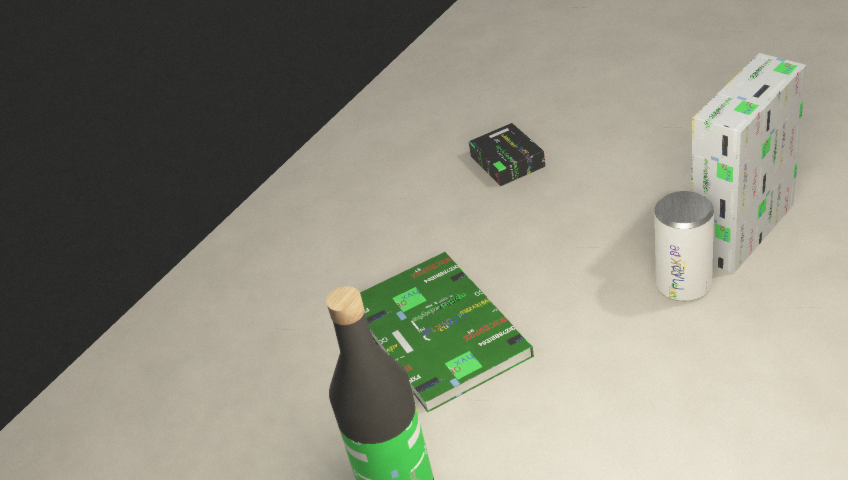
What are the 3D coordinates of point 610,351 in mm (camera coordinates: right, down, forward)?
(215, 128, 1203)

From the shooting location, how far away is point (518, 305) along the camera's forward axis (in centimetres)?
128.3

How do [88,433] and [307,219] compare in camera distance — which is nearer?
[88,433]

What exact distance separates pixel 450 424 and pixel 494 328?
13.7cm

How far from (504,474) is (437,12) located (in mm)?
2710

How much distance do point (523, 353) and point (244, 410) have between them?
33.3 centimetres

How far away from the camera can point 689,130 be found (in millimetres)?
1496

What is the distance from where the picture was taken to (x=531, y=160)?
146.6 centimetres

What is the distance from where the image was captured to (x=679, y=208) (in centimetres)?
118.6

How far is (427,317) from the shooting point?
1.27 m

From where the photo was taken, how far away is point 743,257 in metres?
1.27

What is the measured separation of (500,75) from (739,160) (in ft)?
1.98

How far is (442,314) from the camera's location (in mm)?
1266

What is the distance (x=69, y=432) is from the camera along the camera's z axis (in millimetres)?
1241

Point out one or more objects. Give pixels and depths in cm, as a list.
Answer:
- bottle (373, 400): 93.5 cm
- book (442, 330): 124.5 cm

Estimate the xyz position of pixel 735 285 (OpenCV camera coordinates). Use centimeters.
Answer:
(37.3, 5.5, 125.1)

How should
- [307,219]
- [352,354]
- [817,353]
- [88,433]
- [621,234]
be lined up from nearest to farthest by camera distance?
[352,354], [817,353], [88,433], [621,234], [307,219]

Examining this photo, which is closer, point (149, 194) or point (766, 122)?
point (766, 122)
